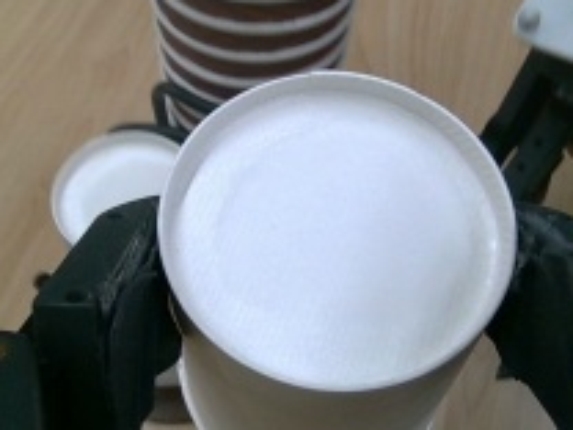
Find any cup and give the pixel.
[334, 252]
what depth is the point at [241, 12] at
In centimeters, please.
22.0cm
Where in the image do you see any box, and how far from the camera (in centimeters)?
I can't tell, because I don't see any box.
